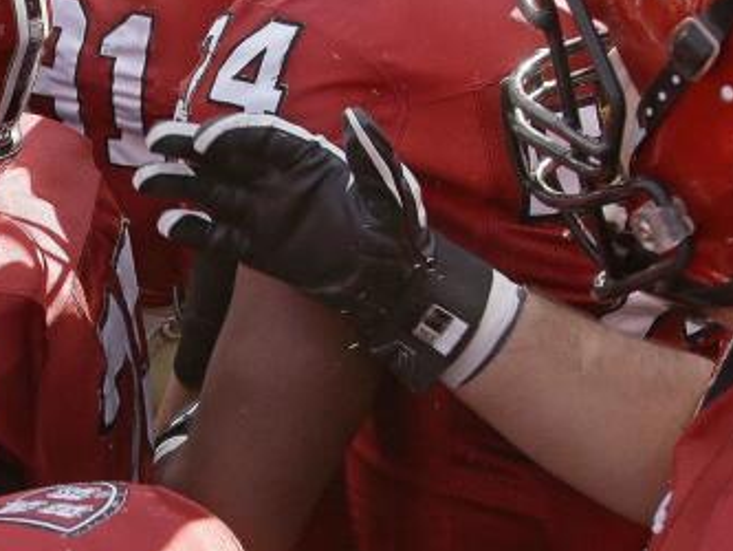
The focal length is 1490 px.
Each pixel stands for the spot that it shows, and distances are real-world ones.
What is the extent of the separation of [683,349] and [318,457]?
538 mm

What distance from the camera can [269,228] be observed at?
5.97ft

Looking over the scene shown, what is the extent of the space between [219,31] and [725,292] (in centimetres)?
92

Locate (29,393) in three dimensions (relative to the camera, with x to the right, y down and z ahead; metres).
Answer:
(-0.51, 0.18, 2.25)

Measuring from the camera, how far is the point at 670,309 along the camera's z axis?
223 centimetres

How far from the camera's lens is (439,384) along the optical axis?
211 centimetres

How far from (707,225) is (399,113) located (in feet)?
1.81

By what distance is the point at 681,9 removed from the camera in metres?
1.52

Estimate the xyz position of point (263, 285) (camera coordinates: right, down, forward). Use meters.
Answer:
(-0.14, 0.01, 1.96)

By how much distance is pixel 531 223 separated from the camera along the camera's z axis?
6.84 ft

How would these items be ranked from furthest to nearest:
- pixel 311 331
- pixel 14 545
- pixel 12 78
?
pixel 12 78 > pixel 311 331 > pixel 14 545

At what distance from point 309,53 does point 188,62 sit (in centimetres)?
174

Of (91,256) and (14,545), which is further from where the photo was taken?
(91,256)

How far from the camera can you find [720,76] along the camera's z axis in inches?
59.3

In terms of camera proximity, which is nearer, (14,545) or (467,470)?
(14,545)

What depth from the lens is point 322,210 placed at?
1.78 m

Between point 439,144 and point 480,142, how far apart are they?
57 millimetres

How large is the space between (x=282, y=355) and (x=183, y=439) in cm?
27

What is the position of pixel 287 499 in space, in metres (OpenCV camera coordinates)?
(-0.11, 0.29, 1.98)

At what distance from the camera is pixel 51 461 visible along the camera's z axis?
2277 mm

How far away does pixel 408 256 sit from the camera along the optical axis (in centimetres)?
179

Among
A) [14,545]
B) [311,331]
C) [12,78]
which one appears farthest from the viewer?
[12,78]
